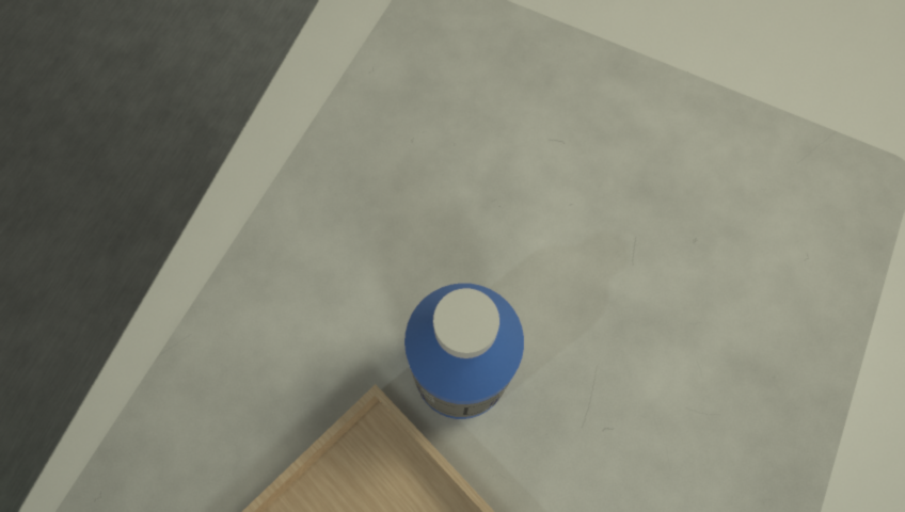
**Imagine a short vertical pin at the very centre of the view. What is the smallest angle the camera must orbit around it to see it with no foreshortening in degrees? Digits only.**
70

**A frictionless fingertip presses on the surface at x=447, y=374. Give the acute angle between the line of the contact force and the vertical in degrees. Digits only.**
57

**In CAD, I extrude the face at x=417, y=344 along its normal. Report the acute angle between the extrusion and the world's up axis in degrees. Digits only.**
57

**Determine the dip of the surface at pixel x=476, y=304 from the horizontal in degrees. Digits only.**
0

